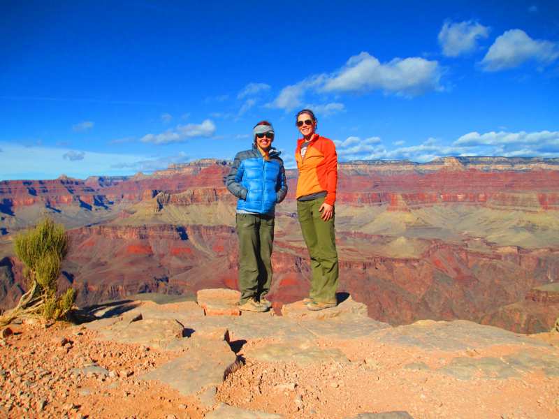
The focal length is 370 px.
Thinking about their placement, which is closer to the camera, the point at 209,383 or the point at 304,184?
the point at 209,383

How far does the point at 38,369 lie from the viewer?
313 centimetres

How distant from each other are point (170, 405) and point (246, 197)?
3.32 meters

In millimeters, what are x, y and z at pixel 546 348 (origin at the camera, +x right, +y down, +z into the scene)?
(2815, 1464, 3914)

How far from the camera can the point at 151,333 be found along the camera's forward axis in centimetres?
412

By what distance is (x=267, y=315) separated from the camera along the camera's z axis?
18.2ft

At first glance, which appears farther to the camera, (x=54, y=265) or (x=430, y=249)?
(x=430, y=249)

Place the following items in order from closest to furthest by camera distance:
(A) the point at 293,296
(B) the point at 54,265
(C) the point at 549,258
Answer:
(B) the point at 54,265
(A) the point at 293,296
(C) the point at 549,258

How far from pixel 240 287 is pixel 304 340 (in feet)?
6.15

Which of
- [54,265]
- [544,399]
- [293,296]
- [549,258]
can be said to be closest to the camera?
[544,399]

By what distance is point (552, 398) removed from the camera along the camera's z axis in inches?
113

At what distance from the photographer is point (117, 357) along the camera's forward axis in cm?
359

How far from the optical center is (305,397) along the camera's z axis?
9.49 ft

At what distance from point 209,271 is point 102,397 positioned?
58.5 m

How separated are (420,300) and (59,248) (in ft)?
169

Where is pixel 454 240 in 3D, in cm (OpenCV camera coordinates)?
(3771, 670, 7988)

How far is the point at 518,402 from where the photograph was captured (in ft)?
9.25

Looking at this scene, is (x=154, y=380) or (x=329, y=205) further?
(x=329, y=205)

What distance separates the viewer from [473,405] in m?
2.78

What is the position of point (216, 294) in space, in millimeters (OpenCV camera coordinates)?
(-1166, 1583, 6914)

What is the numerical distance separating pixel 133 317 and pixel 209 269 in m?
56.4

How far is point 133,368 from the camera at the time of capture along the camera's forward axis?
3.30 metres

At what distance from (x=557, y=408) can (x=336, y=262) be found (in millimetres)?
3151
